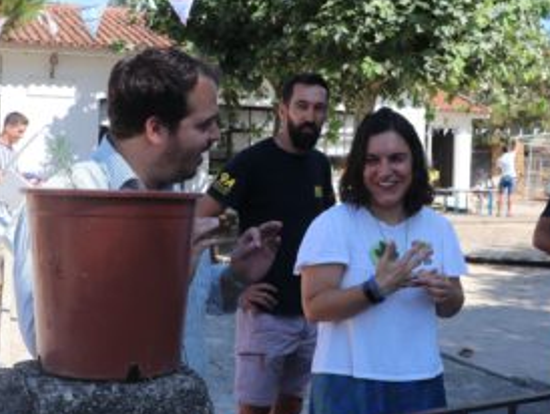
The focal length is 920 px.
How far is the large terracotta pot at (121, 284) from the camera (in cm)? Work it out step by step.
Opposite edges: (111, 191), (111, 380)
Actual size ~ 31.3 cm
Apparent size = 380 - 191 = 189 px
Depth = focal length * actual size / apparent size = 920 * 31.3 / 189 = 152.4 cm
